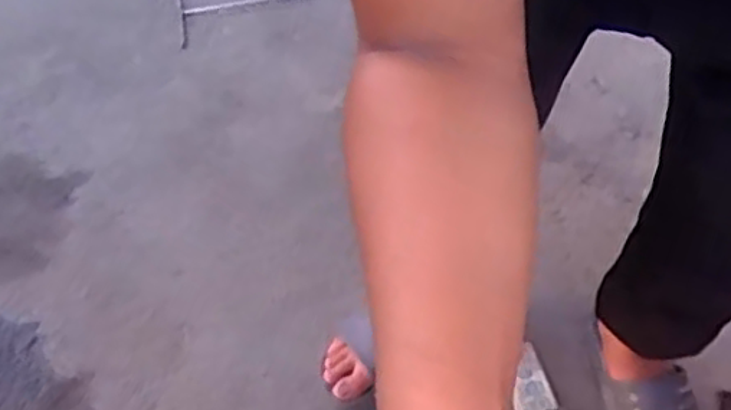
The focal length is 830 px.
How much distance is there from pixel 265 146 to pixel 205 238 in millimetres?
195

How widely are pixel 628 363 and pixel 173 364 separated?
617mm

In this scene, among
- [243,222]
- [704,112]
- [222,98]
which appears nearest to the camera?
[704,112]

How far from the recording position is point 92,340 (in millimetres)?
1223

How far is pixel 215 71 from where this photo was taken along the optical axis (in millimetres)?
1479

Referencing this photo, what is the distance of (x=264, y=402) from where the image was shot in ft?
3.79

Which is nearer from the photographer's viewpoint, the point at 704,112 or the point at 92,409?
the point at 704,112

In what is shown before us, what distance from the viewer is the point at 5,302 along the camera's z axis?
4.092ft

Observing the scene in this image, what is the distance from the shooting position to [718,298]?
841 mm

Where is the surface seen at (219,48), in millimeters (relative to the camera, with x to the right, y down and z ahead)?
(-269, -288, 1510)

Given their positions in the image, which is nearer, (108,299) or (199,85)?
(108,299)

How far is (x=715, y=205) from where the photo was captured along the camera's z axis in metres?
0.79

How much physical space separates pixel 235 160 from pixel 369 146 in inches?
39.51

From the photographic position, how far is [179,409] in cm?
115.3

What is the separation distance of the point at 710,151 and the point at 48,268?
97.5 cm

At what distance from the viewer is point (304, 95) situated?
4.702 feet

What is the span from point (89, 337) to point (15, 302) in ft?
0.43

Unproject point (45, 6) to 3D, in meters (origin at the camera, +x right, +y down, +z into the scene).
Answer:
(-0.626, -0.388, 1.600)

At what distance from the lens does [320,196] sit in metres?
1.34

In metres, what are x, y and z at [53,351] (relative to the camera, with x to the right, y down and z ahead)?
(-0.454, 0.214, 1.204)

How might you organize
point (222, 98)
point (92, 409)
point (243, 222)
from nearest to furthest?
point (92, 409)
point (243, 222)
point (222, 98)

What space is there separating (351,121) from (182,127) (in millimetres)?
1065
